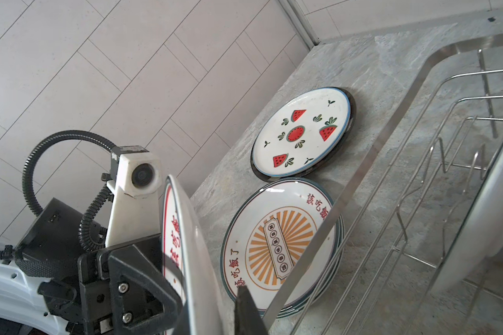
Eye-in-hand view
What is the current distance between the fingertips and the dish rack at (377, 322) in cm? 26.6
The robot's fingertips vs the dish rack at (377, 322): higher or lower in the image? higher
